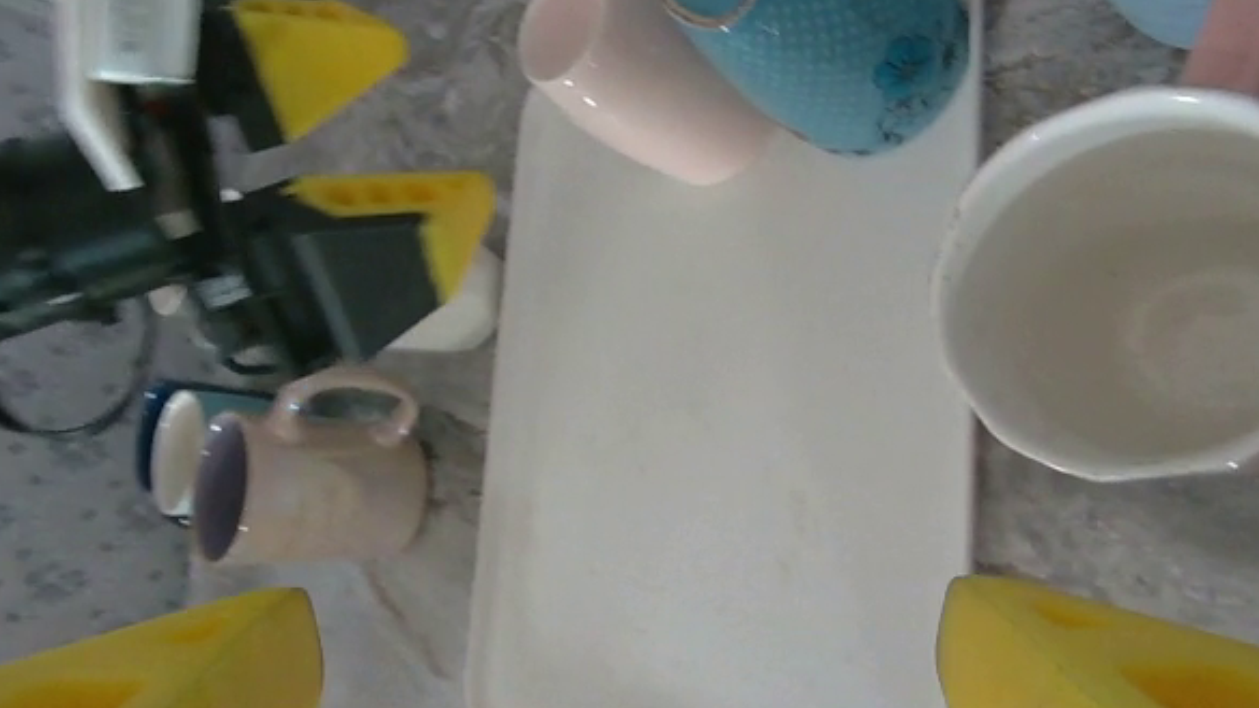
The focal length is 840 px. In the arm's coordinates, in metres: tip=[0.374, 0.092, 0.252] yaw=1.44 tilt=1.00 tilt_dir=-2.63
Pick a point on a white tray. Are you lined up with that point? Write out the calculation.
White tray: pixel (726, 539)
Spot straight below the gripper: (1153, 574)
Error right in the image ≈ -0.160 m
Error up in the image ≈ 0.016 m
Image right, in the arm's axes = (cos(yaw), sin(yaw)) = (cos(1.44), sin(1.44)) = (0.130, 0.991)
Image up, in the arm's axes = (-sin(yaw), cos(yaw)) = (-0.991, 0.130)
Move = error right × image right + error up × image up = -0.160 × (0.130, 0.991) + 0.016 × (-0.991, 0.130) = (-0.037, -0.156) m
New position = tip + move = (0.374, 0.092) + (-0.037, -0.156) = (0.337, -0.064) m
Distance to move = √((-0.037)² + (-0.156)²) = 0.160 m
Lined up (within 0.02 m)? 0.160 ≥ 0.02, so no
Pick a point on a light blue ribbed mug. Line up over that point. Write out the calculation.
Light blue ribbed mug: pixel (812, 7)
Spot straight below the gripper: (1153, 574)
Error right in the image ≈ -0.044 m
Error up in the image ≈ 0.178 m
Image right, in the arm's axes = (cos(yaw), sin(yaw)) = (cos(1.44), sin(1.44)) = (0.130, 0.991)
Image up, in the arm's axes = (-sin(yaw), cos(yaw)) = (-0.991, 0.130)
Move = error right × image right + error up × image up = -0.044 × (0.130, 0.991) + 0.178 × (-0.991, 0.130) = (-0.182, -0.020) m
New position = tip + move = (0.374, 0.092) + (-0.182, -0.020) = (0.192, 0.072) m
Distance to move = √((-0.182)² + (-0.020)²) = 0.183 m
Lined up before moving (within 0.02 m)? 0.183 ≥ 0.02, so no
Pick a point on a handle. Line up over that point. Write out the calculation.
Handle: pixel (390, 431)
Spot straight below the gripper: (1153, 574)
Error right in the image ≈ -0.388 m
Error up in the image ≈ 0.088 m
Image right, in the arm's axes = (cos(yaw), sin(yaw)) = (cos(1.44), sin(1.44)) = (0.130, 0.991)
Image up, in the arm's axes = (-sin(yaw), cos(yaw)) = (-0.991, 0.130)
Move = error right × image right + error up × image up = -0.388 × (0.130, 0.991) + 0.088 × (-0.991, 0.130) = (-0.138, -0.373) m
New position = tip + move = (0.374, 0.092) + (-0.138, -0.373) = (0.236, -0.281) m
Distance to move = √((-0.138)² + (-0.373)²) = 0.398 m
Lined up before moving (within 0.02 m)? 0.398 ≥ 0.02, so no
